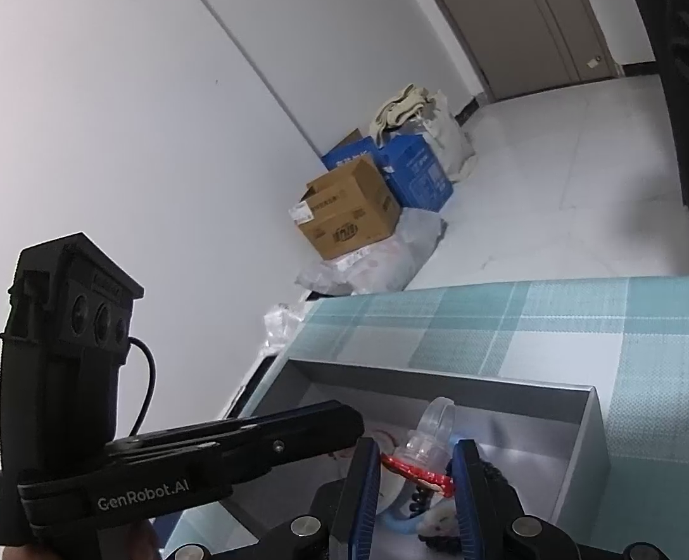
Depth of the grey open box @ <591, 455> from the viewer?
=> Roughly 9.9cm.
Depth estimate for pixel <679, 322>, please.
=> It's about 15.2cm away.
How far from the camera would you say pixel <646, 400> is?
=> Somewhere near 13.7cm.
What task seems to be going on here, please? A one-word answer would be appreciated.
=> Grasping
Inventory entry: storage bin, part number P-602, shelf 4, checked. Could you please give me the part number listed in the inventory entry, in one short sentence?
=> The part number listed is P-602.
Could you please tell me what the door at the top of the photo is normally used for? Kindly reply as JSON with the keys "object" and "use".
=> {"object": "door", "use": "entering or leaving a room and closing it off"}
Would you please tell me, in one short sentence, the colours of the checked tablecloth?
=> The checked tablecloth is teal and white.
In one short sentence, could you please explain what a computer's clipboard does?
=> It temporarily holds copied or cut data so that it can be pasted elsewhere.
